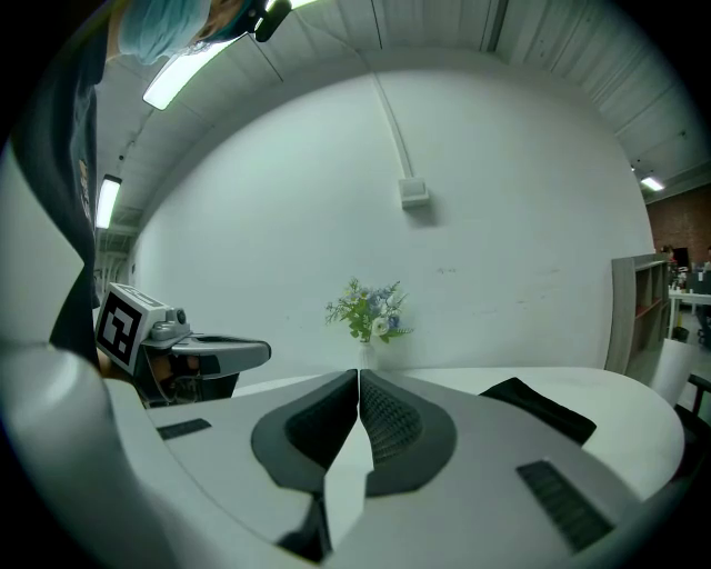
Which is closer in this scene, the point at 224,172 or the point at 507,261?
the point at 507,261

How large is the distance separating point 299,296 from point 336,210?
1.134ft

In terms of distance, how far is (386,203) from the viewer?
541mm

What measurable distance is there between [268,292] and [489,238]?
33.49 inches

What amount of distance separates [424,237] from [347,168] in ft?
1.295

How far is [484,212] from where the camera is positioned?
0.468 metres

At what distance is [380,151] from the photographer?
54.0 cm

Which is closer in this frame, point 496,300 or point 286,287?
point 496,300

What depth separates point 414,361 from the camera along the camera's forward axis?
20.73 inches

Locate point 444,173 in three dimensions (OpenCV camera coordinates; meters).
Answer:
(0.309, -0.397, 0.494)

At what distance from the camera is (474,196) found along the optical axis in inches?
18.66

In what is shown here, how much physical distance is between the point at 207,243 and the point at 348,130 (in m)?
0.923

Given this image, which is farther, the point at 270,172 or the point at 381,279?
the point at 270,172

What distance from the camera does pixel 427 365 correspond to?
51.7cm

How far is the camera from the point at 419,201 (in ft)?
1.602

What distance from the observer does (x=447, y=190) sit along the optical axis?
0.495 m

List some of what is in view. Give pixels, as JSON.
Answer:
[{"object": "dark slab", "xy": [539, 409]}]

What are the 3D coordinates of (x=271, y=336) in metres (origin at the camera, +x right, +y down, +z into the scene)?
(-0.363, 0.214, 0.647)
